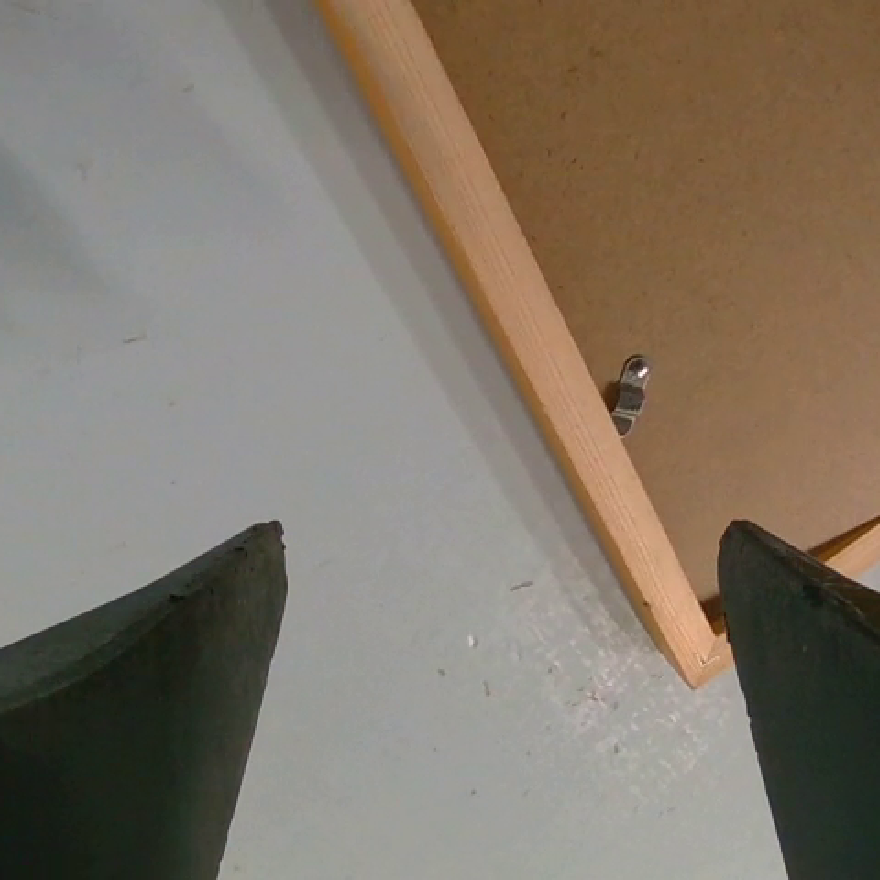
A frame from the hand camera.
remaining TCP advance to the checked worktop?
I can't spot any checked worktop.
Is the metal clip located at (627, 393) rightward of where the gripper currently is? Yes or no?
Yes.
